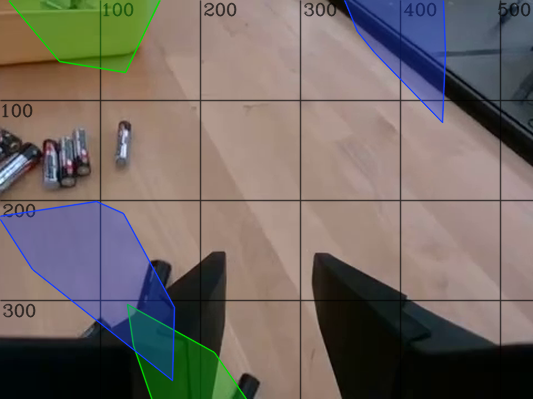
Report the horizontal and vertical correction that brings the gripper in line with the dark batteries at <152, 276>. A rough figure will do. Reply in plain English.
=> 6 cm to the left and 5 cm down in the gripper frame.
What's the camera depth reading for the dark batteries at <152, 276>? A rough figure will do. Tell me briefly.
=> 20 cm.
